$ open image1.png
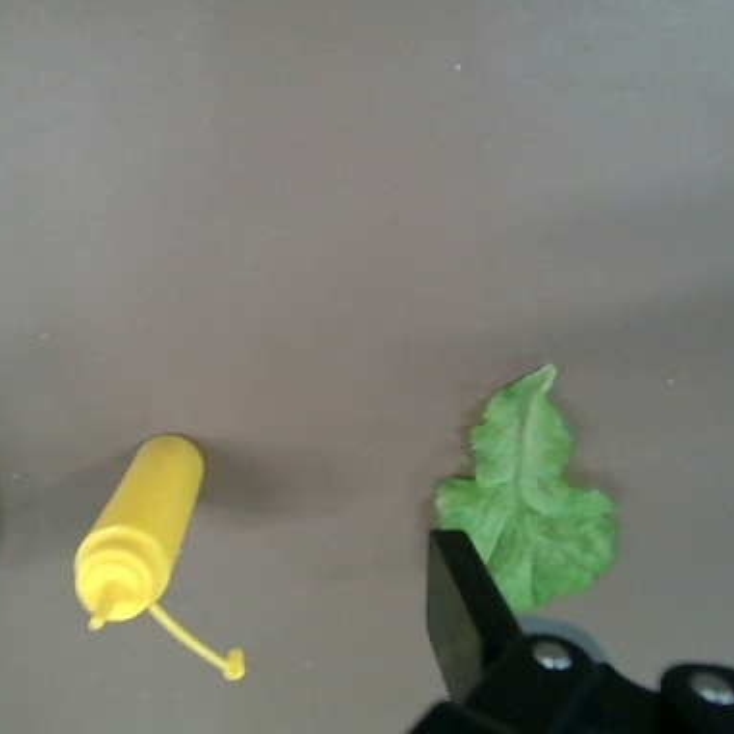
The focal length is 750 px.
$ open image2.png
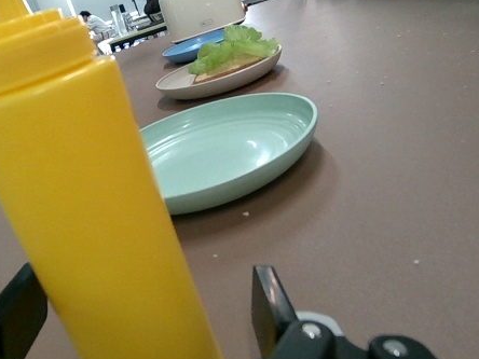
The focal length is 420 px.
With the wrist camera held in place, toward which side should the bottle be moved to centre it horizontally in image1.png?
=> Right
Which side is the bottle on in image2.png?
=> Left
